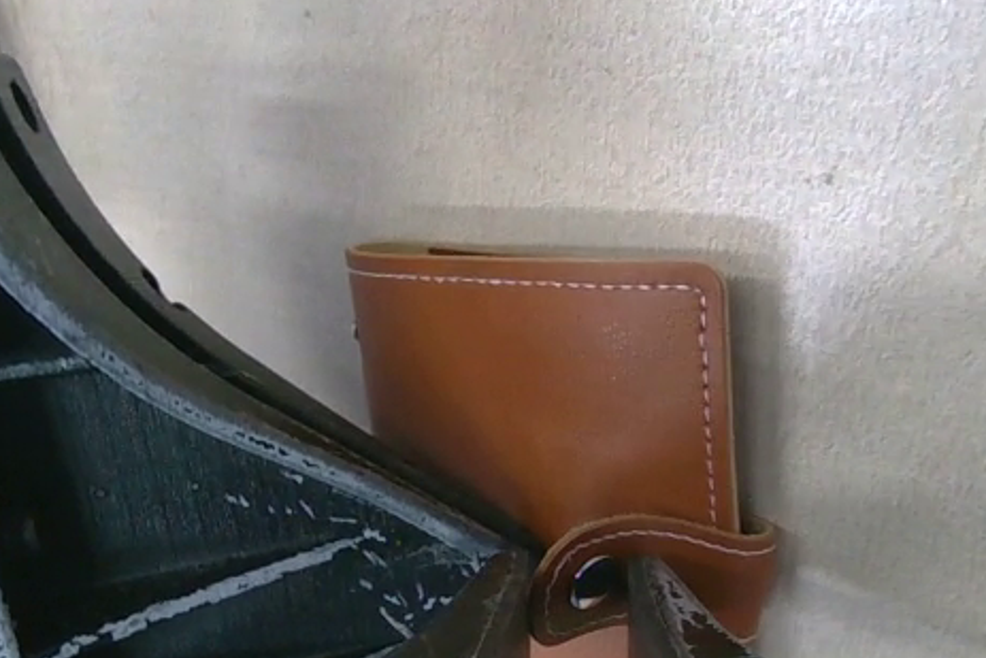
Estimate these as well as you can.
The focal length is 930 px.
Measured left/right from the fingertips, the brown card holder at [544, 360] sits 0.6 cm left.
Along the tool axis, the brown card holder at [544, 360] sits beyond the tool tip by 3.0 cm.
